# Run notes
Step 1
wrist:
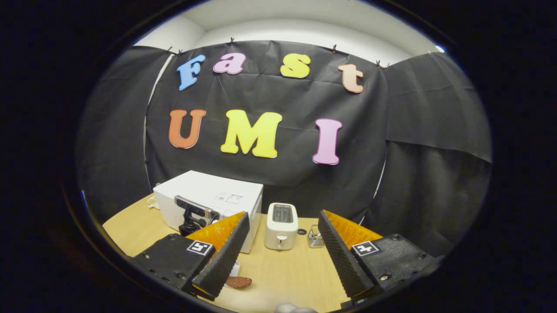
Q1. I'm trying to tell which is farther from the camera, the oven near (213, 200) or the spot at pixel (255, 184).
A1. In terms of distance to the camera, between the oven near (213, 200) and the spot at pixel (255, 184) the larger belongs to the spot at pixel (255, 184).

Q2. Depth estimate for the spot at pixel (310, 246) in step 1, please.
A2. Relative to the camera, the spot at pixel (310, 246) in step 1 sits at a depth of 489 mm.

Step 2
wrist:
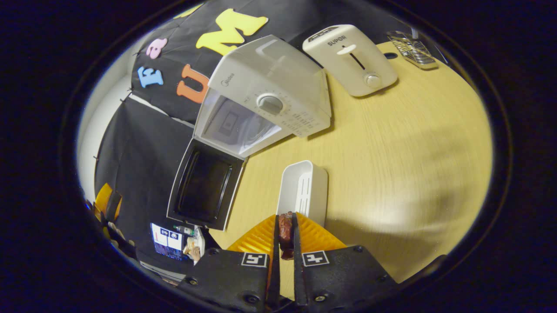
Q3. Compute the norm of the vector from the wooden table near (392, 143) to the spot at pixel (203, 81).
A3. The Euclidean distance from the wooden table near (392, 143) to the spot at pixel (203, 81) measures 954 mm.

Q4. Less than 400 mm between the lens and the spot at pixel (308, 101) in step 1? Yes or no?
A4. no

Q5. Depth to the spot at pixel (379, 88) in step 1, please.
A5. The estimated depth of the spot at pixel (379, 88) in step 1 from the camera is 697 mm.

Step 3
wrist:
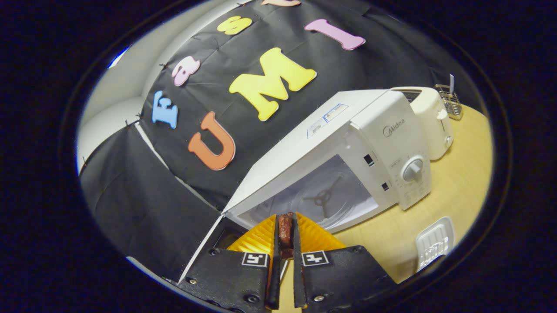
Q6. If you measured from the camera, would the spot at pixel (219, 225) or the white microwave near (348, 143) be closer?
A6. Of the spot at pixel (219, 225) and the white microwave near (348, 143), nearest the camera position is the white microwave near (348, 143).

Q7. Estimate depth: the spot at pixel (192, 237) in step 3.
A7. The estimated depth of the spot at pixel (192, 237) in step 3 from the camera is 611 mm.

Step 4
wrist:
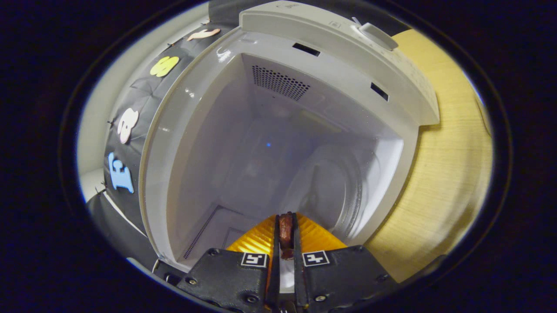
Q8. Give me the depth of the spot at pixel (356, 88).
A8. From the viewpoint of this photo, the spot at pixel (356, 88) is 86 mm away.

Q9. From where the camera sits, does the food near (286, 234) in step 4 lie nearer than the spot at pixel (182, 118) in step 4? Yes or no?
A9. no

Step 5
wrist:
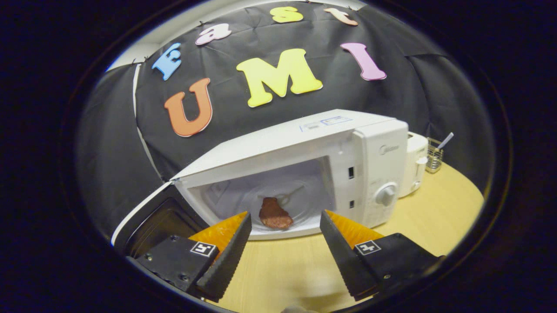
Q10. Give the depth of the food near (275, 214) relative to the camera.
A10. The depth of the food near (275, 214) is 295 mm.

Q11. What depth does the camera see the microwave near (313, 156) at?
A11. The depth of the microwave near (313, 156) is 164 mm.

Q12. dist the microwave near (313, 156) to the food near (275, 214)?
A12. The distance from the microwave near (313, 156) to the food near (275, 214) is 201 mm.

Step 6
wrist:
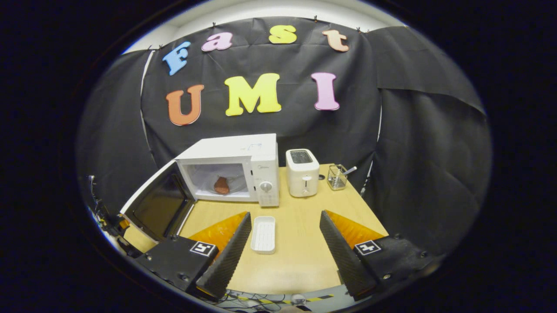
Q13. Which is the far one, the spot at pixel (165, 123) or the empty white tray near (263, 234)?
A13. Comparing how far the spot at pixel (165, 123) and the empty white tray near (263, 234) are from the camera, the farther is the spot at pixel (165, 123).

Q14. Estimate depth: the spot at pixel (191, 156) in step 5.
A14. Measured from the camera, the spot at pixel (191, 156) in step 5 is 647 mm away.

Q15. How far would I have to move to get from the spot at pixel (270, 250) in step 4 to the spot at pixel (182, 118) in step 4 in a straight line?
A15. Measured point to point, the spot at pixel (270, 250) in step 4 and the spot at pixel (182, 118) in step 4 are 113 mm apart.

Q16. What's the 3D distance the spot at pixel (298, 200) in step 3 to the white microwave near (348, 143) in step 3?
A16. The direct distance between the spot at pixel (298, 200) in step 3 and the white microwave near (348, 143) in step 3 works out to 317 mm.

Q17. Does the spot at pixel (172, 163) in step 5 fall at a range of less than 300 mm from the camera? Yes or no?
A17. no

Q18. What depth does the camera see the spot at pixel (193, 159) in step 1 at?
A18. The camera depth at the spot at pixel (193, 159) in step 1 is 819 mm.

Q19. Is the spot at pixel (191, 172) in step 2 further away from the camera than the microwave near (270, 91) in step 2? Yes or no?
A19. yes

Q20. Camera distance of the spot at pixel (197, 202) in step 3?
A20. Measured from the camera, the spot at pixel (197, 202) in step 3 is 762 mm away.

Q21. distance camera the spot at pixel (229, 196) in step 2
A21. Measured from the camera, the spot at pixel (229, 196) in step 2 is 487 mm away.

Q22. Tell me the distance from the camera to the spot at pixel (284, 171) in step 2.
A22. Looking through the camera, the spot at pixel (284, 171) in step 2 is about 243 mm away.

